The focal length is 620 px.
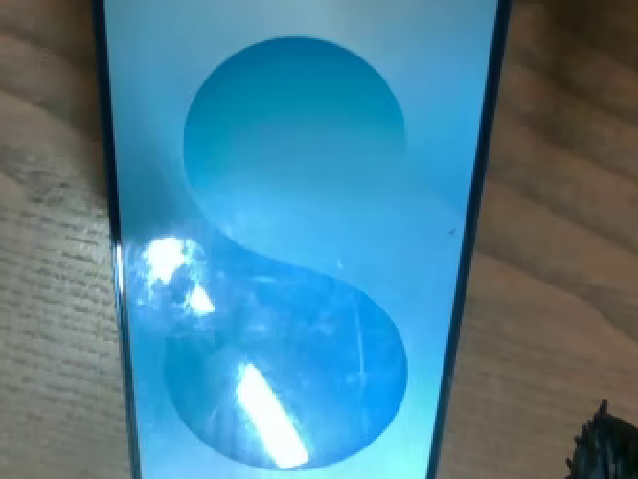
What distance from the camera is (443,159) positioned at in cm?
12.3

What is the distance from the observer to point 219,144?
0.393 ft

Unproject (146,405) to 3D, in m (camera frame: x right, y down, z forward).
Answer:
(-0.041, 0.039, 0.144)

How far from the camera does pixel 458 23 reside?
113 mm

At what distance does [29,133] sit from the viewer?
0.126 meters

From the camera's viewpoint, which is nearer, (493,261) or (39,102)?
(39,102)

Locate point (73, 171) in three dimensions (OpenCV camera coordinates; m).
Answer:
(-0.052, -0.014, 0.129)

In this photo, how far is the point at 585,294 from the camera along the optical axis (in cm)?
15.0

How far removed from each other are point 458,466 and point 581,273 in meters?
0.061

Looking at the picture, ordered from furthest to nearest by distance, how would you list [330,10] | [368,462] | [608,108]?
[368,462]
[608,108]
[330,10]

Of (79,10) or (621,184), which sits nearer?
(79,10)

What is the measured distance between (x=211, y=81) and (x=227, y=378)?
0.067m

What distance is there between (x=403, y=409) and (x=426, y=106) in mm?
71

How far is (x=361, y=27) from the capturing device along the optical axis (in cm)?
11.3

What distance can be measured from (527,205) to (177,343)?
8.3cm

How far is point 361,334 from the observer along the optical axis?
5.47 inches

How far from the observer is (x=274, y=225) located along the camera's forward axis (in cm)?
12.7

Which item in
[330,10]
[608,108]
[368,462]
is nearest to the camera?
[330,10]

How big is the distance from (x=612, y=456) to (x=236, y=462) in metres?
0.092

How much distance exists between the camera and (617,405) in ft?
0.536

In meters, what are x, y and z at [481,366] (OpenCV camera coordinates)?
(0.040, 0.031, 0.156)

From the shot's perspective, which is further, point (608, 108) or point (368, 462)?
point (368, 462)

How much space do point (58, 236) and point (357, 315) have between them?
2.69 inches
